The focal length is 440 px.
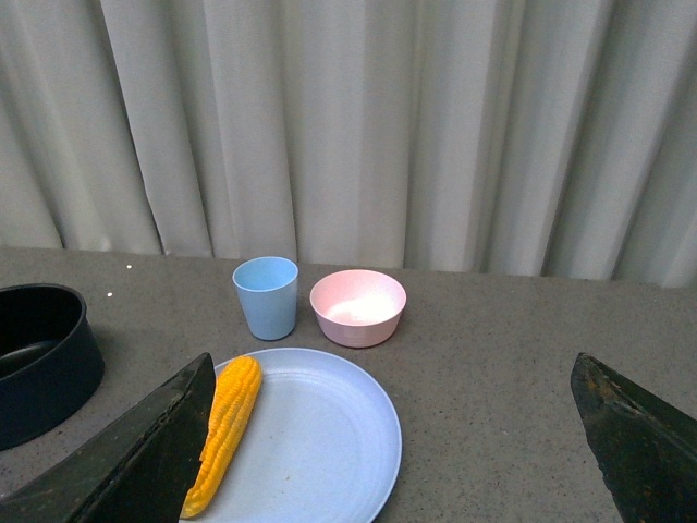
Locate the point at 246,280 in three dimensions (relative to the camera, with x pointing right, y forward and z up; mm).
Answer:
(-127, 538, -17)

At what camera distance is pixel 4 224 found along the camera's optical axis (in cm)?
73.9

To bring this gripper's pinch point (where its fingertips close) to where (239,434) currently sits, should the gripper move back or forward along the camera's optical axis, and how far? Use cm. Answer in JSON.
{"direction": "forward", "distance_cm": 28.9}

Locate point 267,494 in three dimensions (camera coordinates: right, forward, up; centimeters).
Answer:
(-6.8, 36.1, -19.0)

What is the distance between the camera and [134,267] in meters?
0.70

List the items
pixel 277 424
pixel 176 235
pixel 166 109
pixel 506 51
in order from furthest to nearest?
pixel 176 235 → pixel 166 109 → pixel 506 51 → pixel 277 424

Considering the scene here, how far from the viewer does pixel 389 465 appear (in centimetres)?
36.6

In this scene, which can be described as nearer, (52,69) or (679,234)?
(52,69)

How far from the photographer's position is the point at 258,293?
1.590ft

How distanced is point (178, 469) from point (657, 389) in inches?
21.18

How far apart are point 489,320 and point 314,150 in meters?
0.34

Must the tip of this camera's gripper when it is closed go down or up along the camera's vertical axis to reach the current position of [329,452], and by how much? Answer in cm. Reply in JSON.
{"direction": "down", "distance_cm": 14.7}

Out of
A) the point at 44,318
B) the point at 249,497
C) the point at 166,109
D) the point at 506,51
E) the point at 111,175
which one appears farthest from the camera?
the point at 111,175

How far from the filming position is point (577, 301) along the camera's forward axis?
61.3 cm

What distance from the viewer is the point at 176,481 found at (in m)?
0.08

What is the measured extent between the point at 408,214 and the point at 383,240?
0.06 metres

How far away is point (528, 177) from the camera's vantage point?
612 millimetres

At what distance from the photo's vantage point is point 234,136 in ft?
1.93

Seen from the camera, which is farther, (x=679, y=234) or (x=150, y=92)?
(x=679, y=234)

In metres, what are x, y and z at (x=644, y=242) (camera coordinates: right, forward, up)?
(0.445, 0.648, 0.037)

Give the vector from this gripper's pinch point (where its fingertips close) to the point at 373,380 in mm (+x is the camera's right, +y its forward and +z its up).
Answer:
(16, 334, -92)

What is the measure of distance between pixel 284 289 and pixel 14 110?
0.51 metres

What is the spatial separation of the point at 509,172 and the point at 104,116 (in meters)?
0.58

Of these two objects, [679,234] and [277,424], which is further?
[679,234]

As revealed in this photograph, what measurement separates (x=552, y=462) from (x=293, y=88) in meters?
0.53

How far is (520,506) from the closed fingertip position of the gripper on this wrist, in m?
0.33

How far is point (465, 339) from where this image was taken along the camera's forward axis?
0.54m
